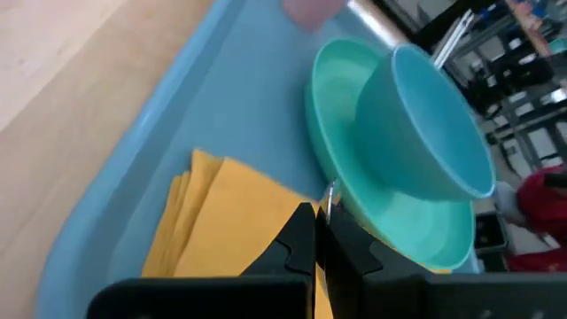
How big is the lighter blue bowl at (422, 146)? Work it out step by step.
True span ≈ 12.4 cm
Opposite edges: (383, 60), (445, 199)
Span in pixels = √((445 − 383)² + (199 − 60)²) = 152 px
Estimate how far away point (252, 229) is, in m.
0.167
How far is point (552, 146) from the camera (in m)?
3.226
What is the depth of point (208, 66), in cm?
22.0
